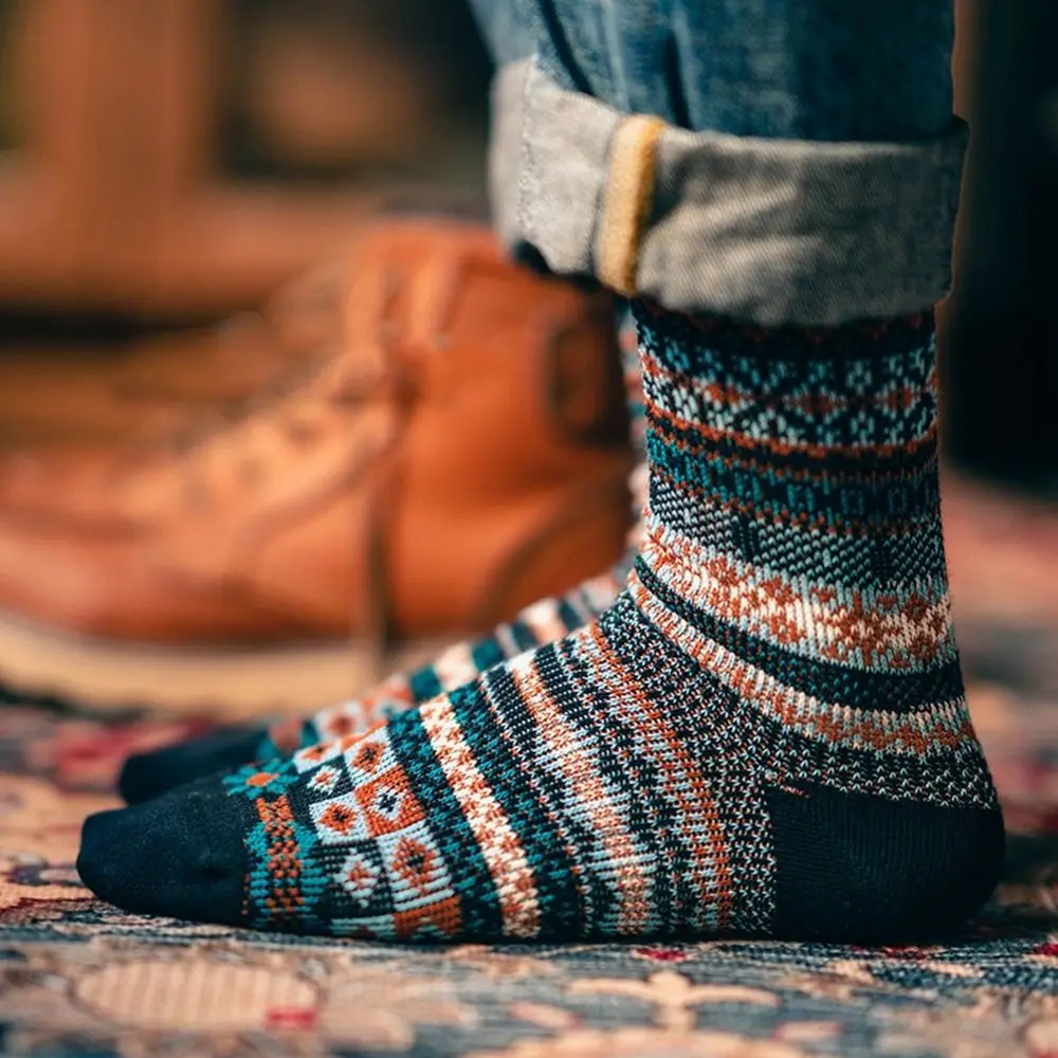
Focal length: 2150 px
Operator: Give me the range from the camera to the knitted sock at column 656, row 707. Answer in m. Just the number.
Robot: 0.645
